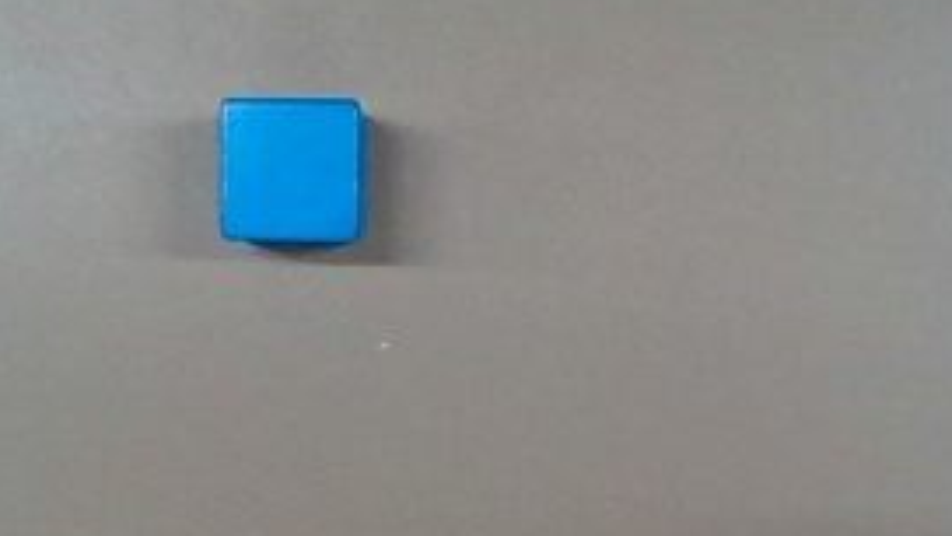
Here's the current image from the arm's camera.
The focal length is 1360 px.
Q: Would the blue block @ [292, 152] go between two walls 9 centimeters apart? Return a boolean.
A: True
